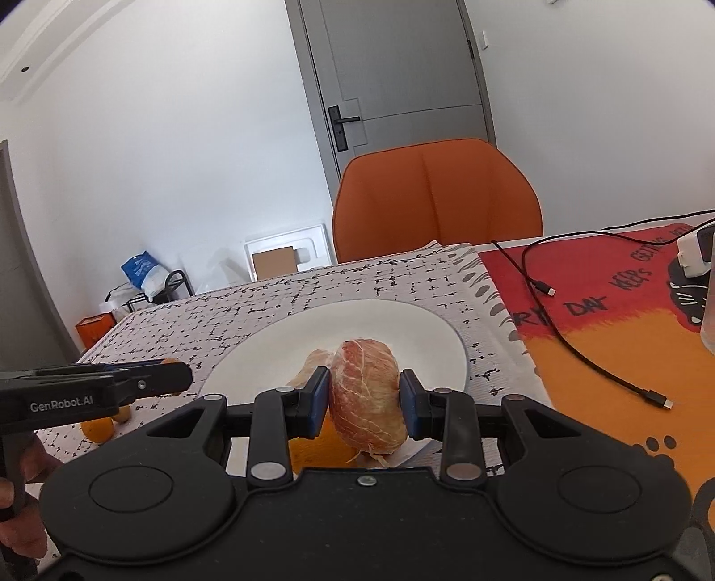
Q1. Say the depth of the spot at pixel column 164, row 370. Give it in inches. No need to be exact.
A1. ~6 in.

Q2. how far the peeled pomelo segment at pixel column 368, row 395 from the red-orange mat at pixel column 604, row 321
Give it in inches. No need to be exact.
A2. ~11 in.

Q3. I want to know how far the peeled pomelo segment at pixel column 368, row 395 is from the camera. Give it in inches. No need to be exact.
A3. ~5 in.

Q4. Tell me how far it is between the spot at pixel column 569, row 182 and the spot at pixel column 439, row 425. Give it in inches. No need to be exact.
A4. ~44 in.

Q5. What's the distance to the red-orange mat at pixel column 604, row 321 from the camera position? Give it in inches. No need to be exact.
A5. ~10 in.

